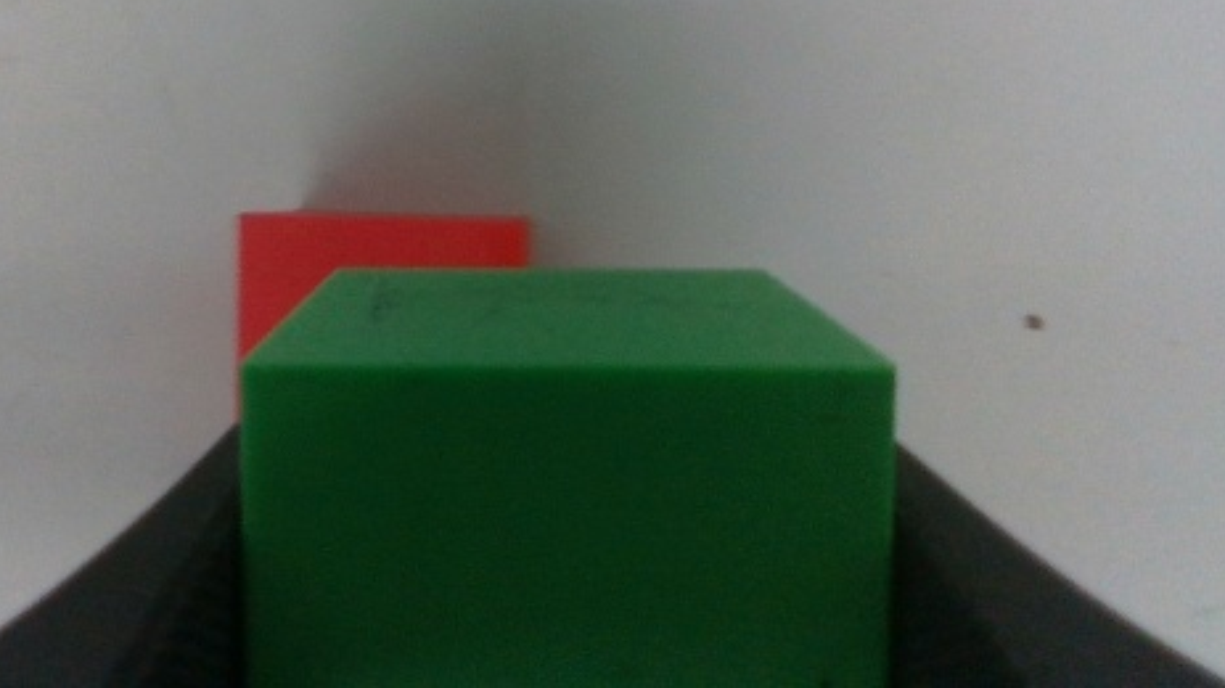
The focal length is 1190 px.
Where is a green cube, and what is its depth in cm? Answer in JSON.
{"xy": [570, 453], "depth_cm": 10.0}
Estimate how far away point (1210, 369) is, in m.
0.248
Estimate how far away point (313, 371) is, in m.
0.100
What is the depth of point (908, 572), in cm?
9.5
